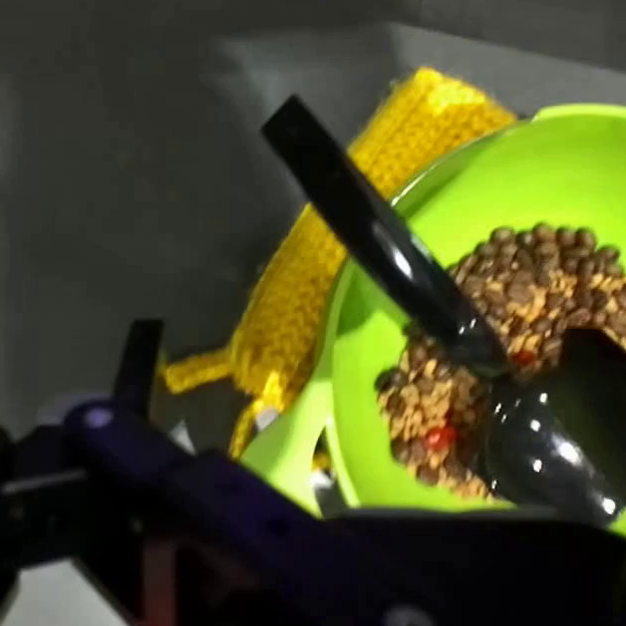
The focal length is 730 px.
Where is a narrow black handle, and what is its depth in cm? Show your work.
Position in the image: (396, 259)
Endpoints: (361, 266), (407, 227)
Apparent size = √((407 − 361)² + (266 − 227)²) = 60 px
True size ≈ 2.0 cm
Depth = focal length × true size ÷ apparent size = 730 × 2.0 ÷ 60 = 24.3 cm
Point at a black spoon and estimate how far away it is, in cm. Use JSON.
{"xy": [533, 466], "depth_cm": 29.1}
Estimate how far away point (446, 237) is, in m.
0.32
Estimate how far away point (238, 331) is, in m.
0.32
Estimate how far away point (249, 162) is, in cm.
34.7
